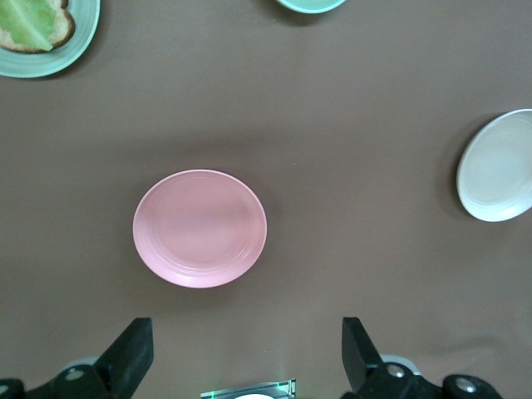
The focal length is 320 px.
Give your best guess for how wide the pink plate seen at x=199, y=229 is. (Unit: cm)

Approx. 19.9 cm

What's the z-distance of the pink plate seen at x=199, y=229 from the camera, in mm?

Approx. 510 mm

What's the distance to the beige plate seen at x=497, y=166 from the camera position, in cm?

Approx. 55.8 cm

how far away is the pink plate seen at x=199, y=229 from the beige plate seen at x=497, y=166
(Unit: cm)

Approx. 52.2 cm

